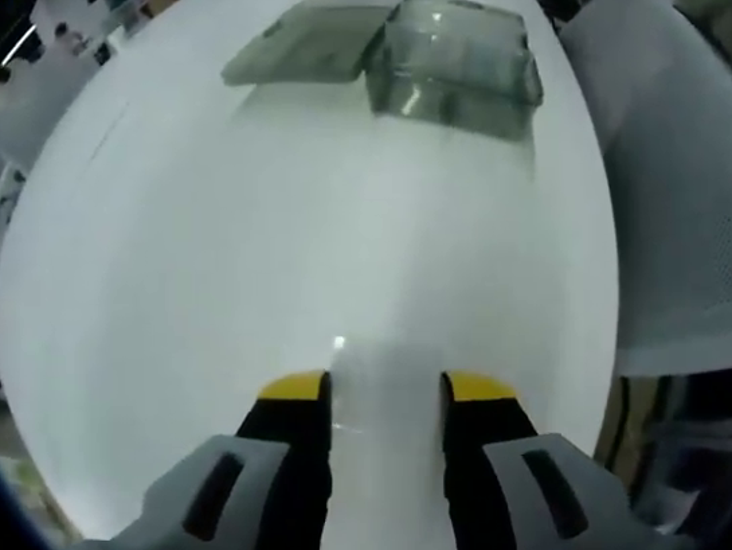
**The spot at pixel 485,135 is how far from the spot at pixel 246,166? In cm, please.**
About 17.3 centimetres.

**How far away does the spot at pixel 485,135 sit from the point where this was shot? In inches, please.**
Somewhere near 6.7 inches.

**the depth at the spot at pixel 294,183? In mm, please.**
173 millimetres or so.

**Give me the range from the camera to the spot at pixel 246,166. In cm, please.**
Looks like 18.2 centimetres.

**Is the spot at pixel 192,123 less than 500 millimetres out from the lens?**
yes

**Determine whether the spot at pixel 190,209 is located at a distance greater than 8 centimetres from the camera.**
yes

